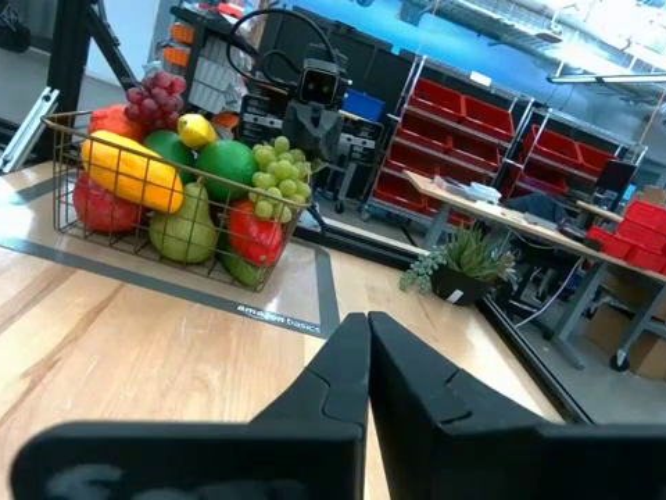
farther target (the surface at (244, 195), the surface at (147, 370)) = surface at (244, 195)
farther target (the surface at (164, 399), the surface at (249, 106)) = surface at (249, 106)
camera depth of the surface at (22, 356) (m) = 0.31
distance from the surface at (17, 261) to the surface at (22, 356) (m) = 0.14
